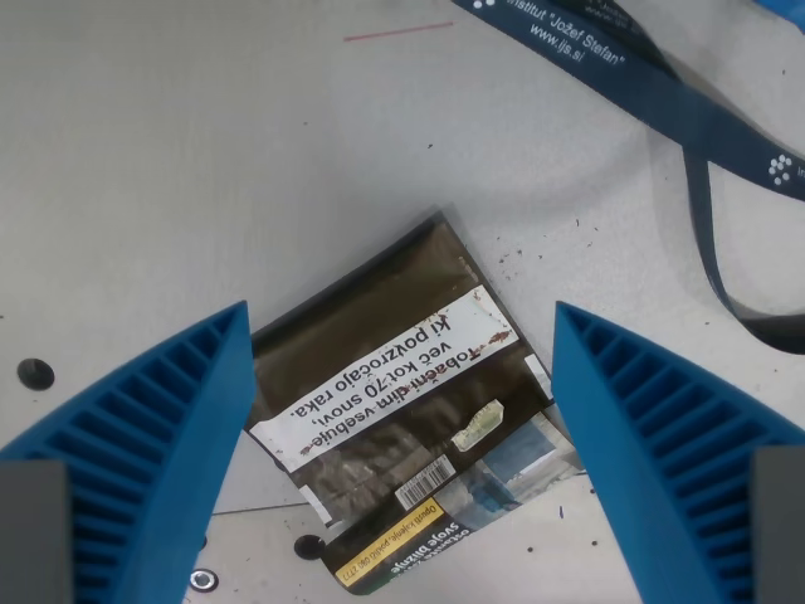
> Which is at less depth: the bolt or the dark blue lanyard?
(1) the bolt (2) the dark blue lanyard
(2) the dark blue lanyard
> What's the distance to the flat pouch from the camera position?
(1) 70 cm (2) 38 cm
(2) 38 cm
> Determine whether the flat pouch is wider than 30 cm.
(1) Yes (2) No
(2) No
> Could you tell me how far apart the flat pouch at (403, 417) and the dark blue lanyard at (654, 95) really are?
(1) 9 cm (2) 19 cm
(2) 19 cm
